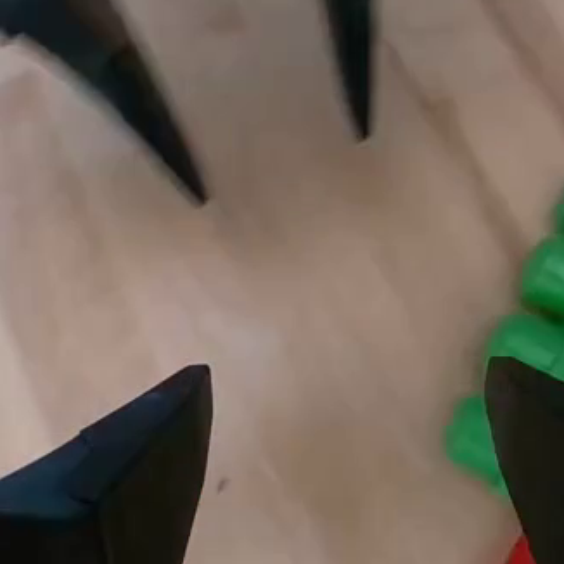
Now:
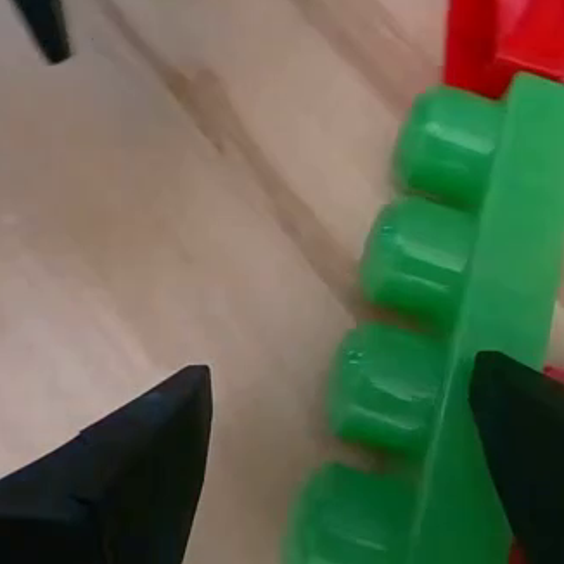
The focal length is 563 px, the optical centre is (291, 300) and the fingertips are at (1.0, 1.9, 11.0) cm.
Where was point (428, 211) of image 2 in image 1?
out of view
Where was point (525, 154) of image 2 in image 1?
out of view
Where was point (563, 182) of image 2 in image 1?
out of view
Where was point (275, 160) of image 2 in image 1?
[487, 168]
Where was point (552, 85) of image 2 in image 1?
out of view
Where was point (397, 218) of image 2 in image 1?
[550, 246]
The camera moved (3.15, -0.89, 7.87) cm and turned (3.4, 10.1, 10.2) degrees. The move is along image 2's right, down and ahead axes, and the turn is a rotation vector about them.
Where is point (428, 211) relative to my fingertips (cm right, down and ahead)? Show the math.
In image 1: out of view, so can't triangulate
Depth ≈ 11.5 cm
Right of the camera = (x − centre x) × depth ÷ focal length = (428 − 291) × 11.5 ÷ 563 = 2.8 cm
Down from the camera = (y − centre y) × depth ÷ focal length = (211 − 300) × 11.5 ÷ 563 = -1.8 cm
From the fingertips = (right, down, depth) − fingertips = (2.8, -1.8, 11.5) − (1.0, 1.9, 11.0) = (1.8, -3.7, 0.5) cm
If I closed now, would that point be between the fingertips? no
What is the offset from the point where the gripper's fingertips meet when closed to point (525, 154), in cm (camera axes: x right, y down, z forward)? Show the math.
In image 1: out of view, so can't triangulate
Depth ≈ 11.2 cm
Right of the camera = (x − centre x) × depth ÷ focal length = (525 − 291) × 11.2 ÷ 563 = 4.7 cm
Down from the camera = (y − centre y) × depth ÷ focal length = (154 − 300) × 11.2 ÷ 563 = -2.9 cm
From the fingertips = (right, down, depth) − fingertips = (4.7, -2.9, 11.2) − (1.0, 1.9, 11.0) = (3.7, -4.8, 0.2) cm
If I closed now, would that point be between the fingertips? no
